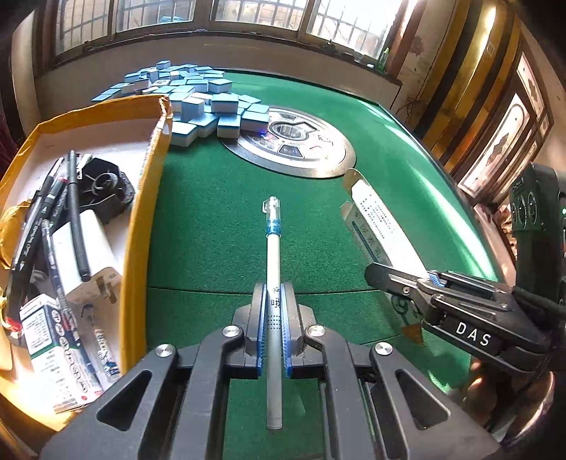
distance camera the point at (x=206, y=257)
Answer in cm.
around 17.2 cm
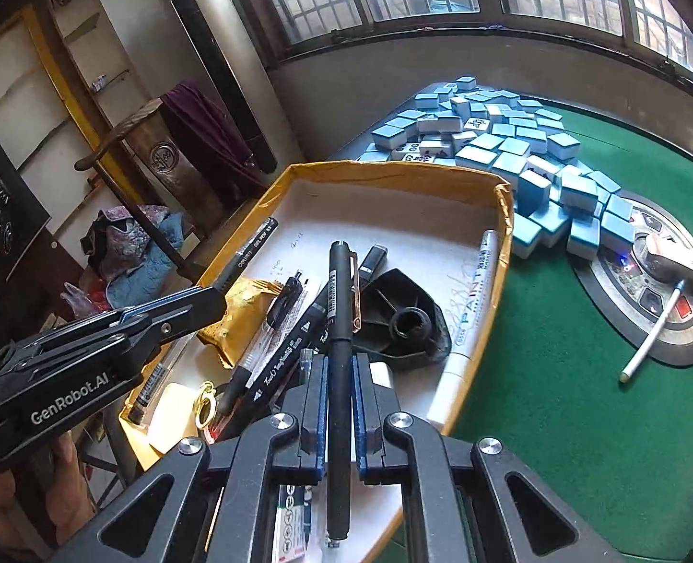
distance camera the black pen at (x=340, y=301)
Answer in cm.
around 13.4 cm
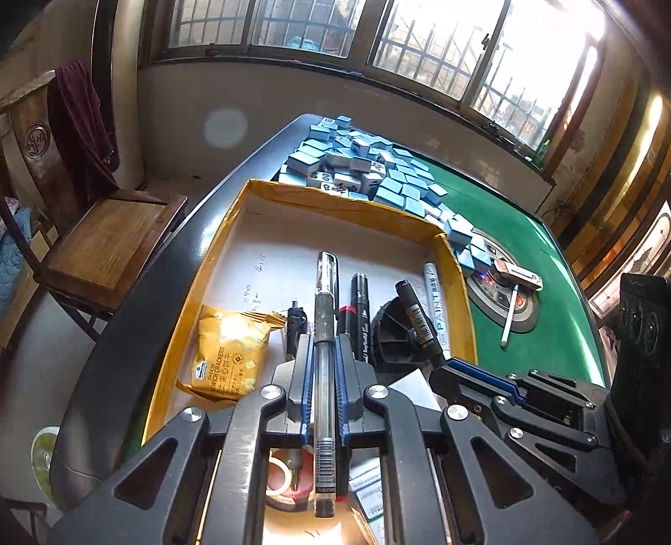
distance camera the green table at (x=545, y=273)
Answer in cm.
around 44.0 cm
